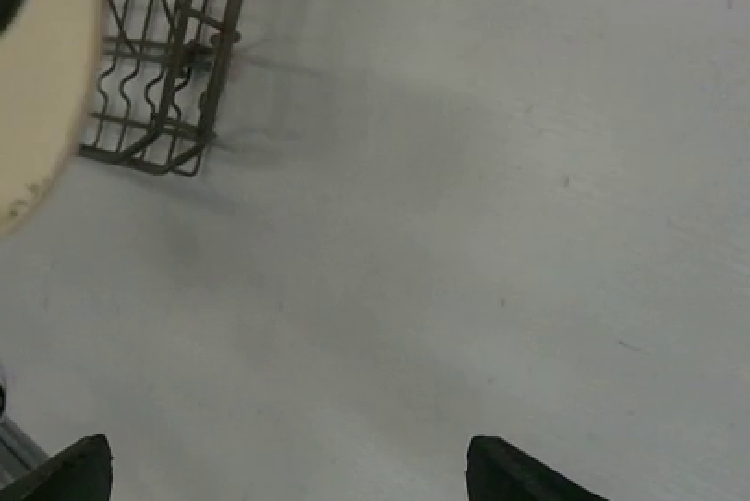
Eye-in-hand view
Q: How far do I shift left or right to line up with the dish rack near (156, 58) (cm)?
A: 9 cm to the left
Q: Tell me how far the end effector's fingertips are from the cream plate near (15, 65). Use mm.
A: 289 mm
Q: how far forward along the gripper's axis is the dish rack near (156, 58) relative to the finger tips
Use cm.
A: 40 cm
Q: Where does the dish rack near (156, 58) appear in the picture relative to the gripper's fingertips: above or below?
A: above
